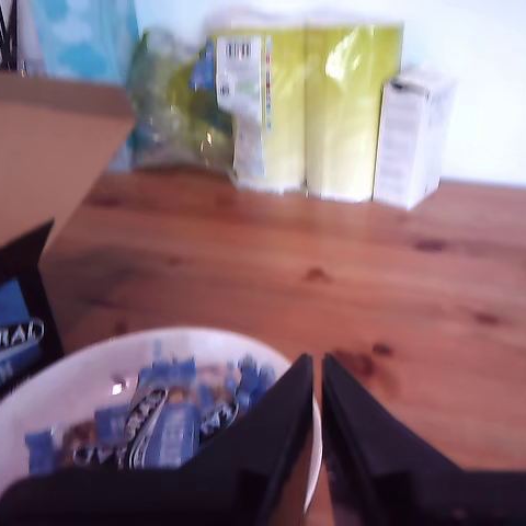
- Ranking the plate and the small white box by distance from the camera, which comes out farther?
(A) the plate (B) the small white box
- B
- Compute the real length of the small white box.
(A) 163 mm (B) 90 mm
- A
